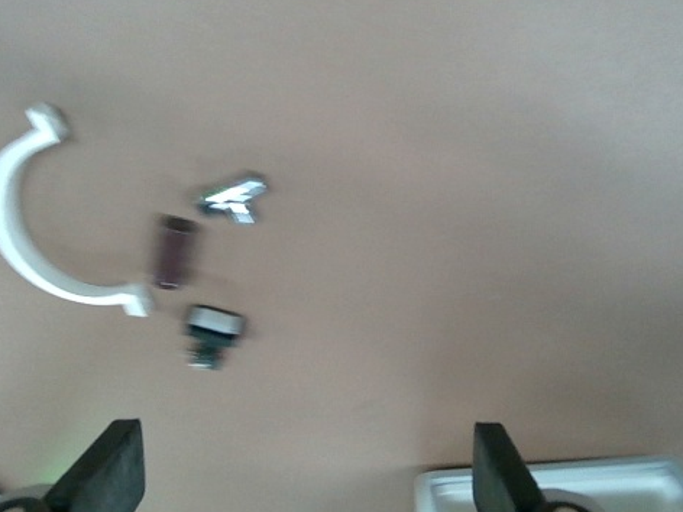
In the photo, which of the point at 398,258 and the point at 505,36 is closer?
the point at 505,36

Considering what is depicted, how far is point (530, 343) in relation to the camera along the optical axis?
0.57m

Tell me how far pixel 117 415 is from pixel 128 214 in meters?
0.23

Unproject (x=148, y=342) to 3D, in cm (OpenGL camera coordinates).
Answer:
(-19.2, -8.5, -55.8)

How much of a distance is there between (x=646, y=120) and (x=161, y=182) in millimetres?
424

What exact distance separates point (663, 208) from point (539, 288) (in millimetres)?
132

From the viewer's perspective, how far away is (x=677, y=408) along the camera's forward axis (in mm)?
605

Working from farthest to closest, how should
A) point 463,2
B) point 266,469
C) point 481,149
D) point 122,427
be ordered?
point 266,469 > point 481,149 > point 463,2 > point 122,427

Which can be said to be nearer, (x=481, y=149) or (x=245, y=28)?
(x=245, y=28)

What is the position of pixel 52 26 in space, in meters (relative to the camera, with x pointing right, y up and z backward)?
(-0.230, 0.182, -0.438)

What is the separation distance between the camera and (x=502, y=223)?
1.682 feet

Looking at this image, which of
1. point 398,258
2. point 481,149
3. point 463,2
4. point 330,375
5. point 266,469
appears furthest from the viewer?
point 266,469

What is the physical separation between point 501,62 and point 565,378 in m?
0.33

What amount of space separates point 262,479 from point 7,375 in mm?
290

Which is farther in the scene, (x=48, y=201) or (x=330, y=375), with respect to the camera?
(x=330, y=375)

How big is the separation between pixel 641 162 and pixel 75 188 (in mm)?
501

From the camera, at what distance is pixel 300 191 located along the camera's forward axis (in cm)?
49.7

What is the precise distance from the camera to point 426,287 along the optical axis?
1.765 feet

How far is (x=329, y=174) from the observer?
1.611 ft

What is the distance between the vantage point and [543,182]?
497 millimetres

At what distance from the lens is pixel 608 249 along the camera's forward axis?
20.65 inches

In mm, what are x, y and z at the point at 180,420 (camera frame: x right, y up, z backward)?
(-171, -174, -598)

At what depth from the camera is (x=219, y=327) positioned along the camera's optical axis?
524 millimetres
